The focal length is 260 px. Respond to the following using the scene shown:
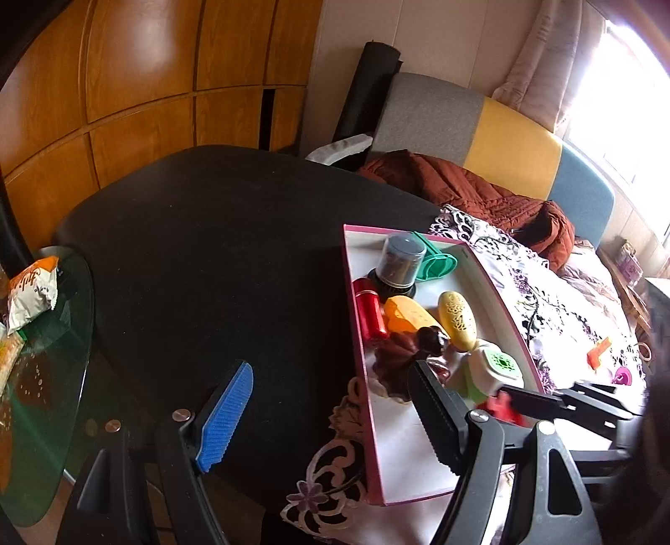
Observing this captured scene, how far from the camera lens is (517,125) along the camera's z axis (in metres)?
0.63

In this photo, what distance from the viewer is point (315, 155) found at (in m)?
0.65

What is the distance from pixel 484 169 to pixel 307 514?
1.08 meters

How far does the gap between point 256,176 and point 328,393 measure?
434 millimetres

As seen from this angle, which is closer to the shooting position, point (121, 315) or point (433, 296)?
point (121, 315)

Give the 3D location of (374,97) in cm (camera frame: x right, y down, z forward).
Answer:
(19.5, -84.0, 86.0)

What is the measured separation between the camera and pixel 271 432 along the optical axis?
6.68 inches

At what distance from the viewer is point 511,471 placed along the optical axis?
0.15m

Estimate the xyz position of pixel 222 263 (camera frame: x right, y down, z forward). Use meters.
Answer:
(-0.126, -0.035, 0.284)

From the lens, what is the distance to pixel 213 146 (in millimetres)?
596

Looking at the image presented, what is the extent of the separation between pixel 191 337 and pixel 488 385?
0.856 feet

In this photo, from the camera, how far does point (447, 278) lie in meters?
0.32

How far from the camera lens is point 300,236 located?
1.106 ft

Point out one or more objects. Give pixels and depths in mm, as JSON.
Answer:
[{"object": "black round table", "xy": [210, 252], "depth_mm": 294}]

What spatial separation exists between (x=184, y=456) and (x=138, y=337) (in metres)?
0.21

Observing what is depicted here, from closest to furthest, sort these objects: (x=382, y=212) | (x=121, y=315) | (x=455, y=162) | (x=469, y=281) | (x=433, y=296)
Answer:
(x=121, y=315) → (x=433, y=296) → (x=469, y=281) → (x=382, y=212) → (x=455, y=162)

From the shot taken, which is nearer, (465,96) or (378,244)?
(378,244)

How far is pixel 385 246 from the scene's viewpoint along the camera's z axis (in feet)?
0.81
